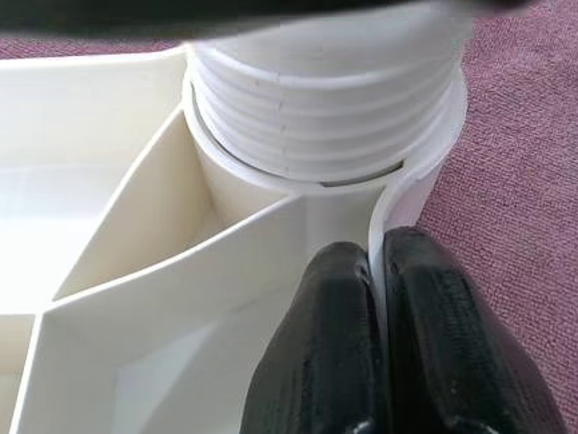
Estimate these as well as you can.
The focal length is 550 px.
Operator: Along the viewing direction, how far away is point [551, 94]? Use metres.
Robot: 0.192m
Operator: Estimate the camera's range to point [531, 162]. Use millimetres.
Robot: 177mm
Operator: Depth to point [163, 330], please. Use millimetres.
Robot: 147mm
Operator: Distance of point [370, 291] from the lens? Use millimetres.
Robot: 75mm
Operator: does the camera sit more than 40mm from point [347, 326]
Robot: yes
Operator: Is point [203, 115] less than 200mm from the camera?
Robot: yes
